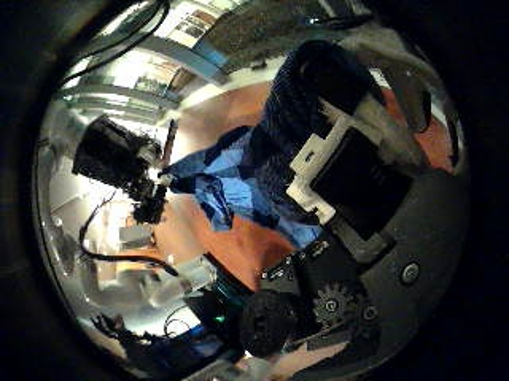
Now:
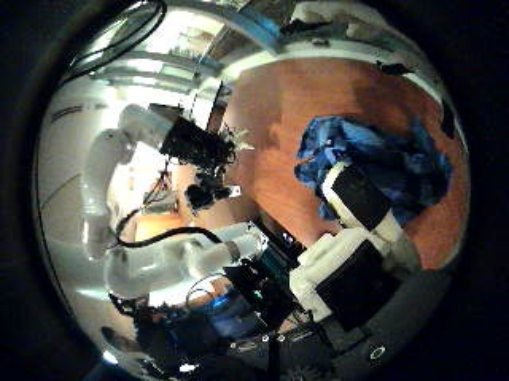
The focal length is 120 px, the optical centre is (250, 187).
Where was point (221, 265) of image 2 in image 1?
[179, 298]
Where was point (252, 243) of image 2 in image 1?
[205, 274]
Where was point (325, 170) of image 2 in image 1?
[229, 212]
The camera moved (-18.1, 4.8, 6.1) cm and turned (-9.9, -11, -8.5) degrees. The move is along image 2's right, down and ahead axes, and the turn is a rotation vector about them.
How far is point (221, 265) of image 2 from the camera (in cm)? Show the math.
In image 1: (179, 298)
Lens distortion: too large to triangulate
Depth by eye ≈ 38.7 cm
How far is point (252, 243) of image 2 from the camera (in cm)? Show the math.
In image 1: (205, 274)
Lens distortion: too large to triangulate
Depth by eye ≈ 49.8 cm
